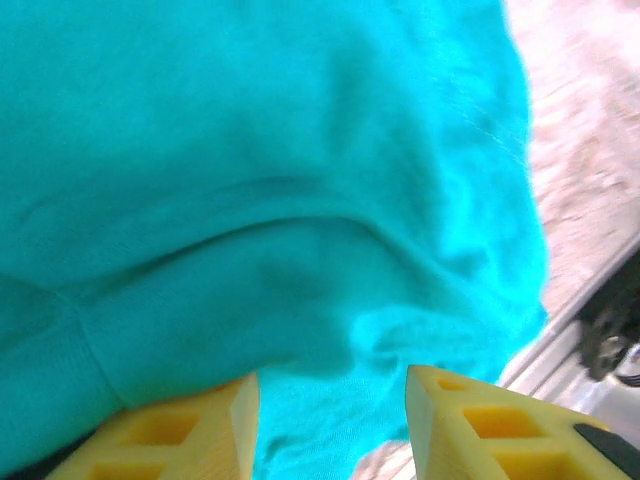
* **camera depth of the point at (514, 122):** 5.1 in
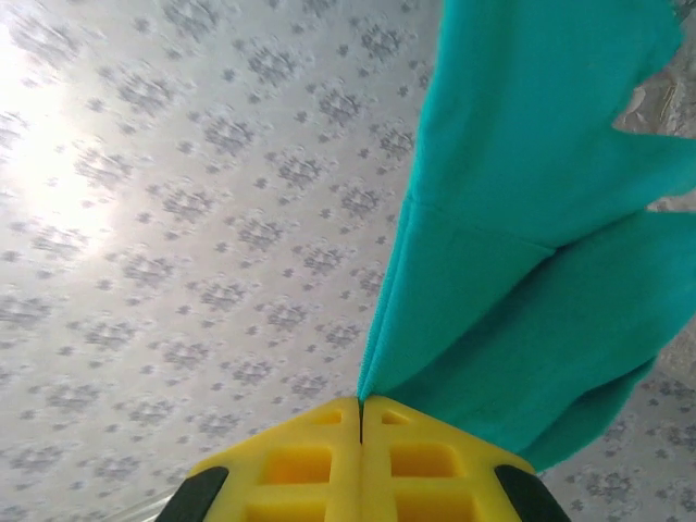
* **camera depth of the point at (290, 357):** 22.6 in
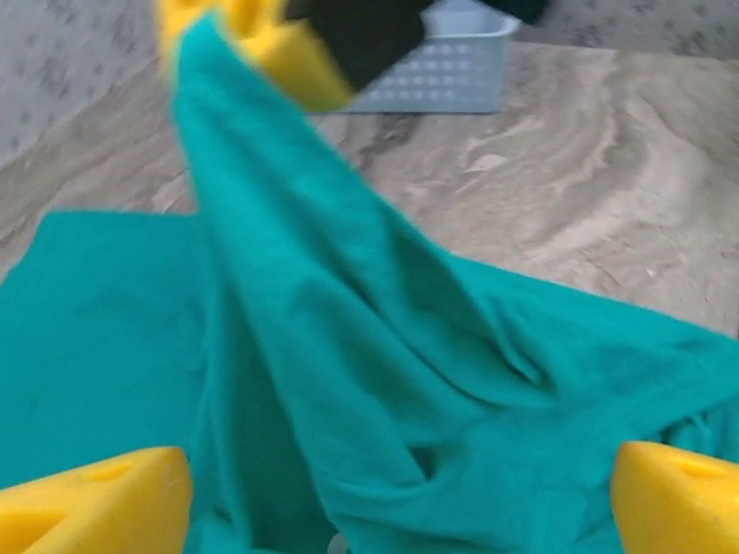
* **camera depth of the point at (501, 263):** 15.4 in
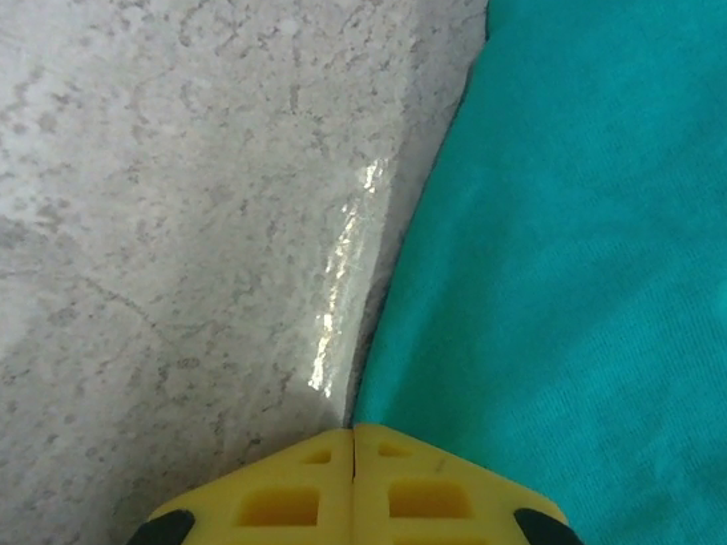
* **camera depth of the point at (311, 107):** 3.5 in
